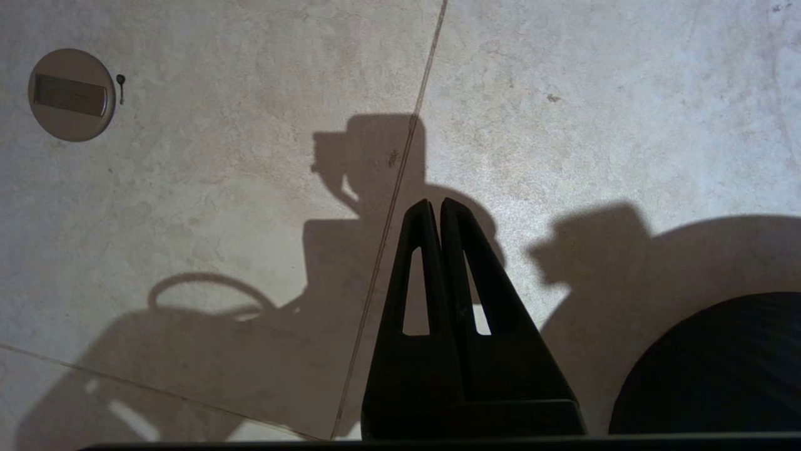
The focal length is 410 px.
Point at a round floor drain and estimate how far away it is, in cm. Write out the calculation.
Pixel: (71, 85)
Endpoints: (71, 49), (71, 141)
Size in the image = 141 − 49 = 92 px
Actual size ≈ 5.9 cm
Distance from the camera = focal length × actual size / size in the image = 410 × 5.9 / 92 = 26.3 cm
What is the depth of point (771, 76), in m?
0.229
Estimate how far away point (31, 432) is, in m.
0.292
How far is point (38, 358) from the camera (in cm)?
28.6
